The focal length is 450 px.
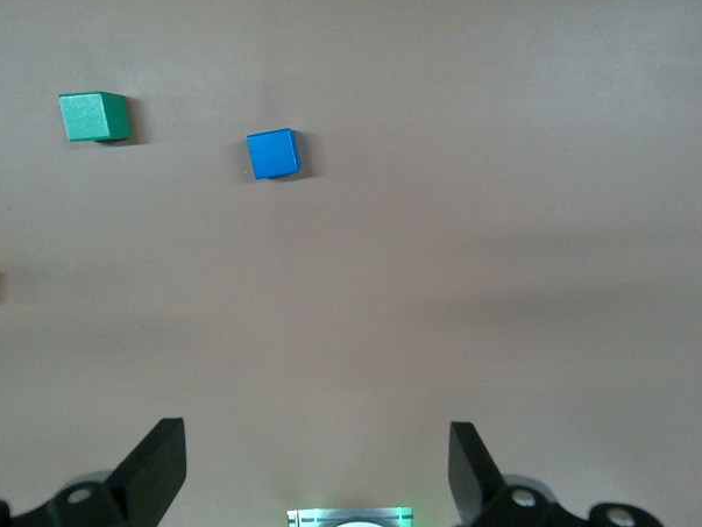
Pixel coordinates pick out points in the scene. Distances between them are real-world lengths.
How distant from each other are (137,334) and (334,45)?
45.1 centimetres

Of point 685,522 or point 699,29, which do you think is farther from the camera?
point 685,522

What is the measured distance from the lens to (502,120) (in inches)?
21.35

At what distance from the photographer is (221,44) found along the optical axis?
0.517 metres

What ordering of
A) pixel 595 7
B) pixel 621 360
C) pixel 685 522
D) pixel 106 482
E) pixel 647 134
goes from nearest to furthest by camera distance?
pixel 106 482 → pixel 595 7 → pixel 647 134 → pixel 621 360 → pixel 685 522

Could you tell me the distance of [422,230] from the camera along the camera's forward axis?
57.8 centimetres

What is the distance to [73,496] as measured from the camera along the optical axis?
0.104m

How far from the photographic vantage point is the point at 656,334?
619mm

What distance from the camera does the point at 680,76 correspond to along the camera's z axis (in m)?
0.531

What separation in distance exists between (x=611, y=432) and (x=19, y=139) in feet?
2.932

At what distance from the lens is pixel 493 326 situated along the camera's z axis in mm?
613

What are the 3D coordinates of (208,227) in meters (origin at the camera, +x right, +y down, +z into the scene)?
(-0.181, -0.046, 0.573)

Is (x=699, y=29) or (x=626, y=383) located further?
(x=626, y=383)

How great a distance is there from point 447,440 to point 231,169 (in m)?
0.488

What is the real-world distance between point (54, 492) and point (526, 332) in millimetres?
743

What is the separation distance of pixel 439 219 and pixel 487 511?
1.614 feet

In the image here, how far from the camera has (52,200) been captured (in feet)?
1.846

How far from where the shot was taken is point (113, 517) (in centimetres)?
10.0

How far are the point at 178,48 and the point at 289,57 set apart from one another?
127 mm

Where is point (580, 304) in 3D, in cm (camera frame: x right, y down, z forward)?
(31.1, 5.5, 60.6)

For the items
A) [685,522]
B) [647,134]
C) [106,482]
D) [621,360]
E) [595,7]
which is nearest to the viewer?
[106,482]

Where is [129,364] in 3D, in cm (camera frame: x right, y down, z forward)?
(-30.8, 14.1, 62.3)

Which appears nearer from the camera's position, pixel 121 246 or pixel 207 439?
pixel 121 246
